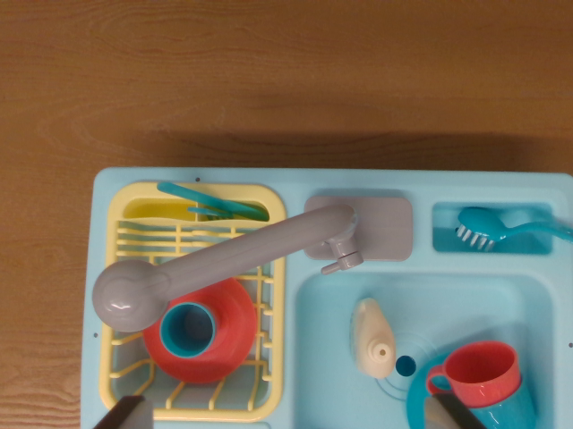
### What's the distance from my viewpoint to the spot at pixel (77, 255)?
I'd say 54.0 centimeters.

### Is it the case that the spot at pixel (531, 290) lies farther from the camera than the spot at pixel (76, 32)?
No

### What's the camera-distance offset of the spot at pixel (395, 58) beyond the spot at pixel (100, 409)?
Something like 12.2 centimeters.

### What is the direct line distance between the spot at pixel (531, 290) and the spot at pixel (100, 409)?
Just about 35.6 centimeters.

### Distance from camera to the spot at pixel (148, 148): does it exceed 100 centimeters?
No

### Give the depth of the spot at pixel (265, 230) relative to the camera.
26.4 centimeters.

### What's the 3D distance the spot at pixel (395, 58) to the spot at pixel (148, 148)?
~26.1 centimeters

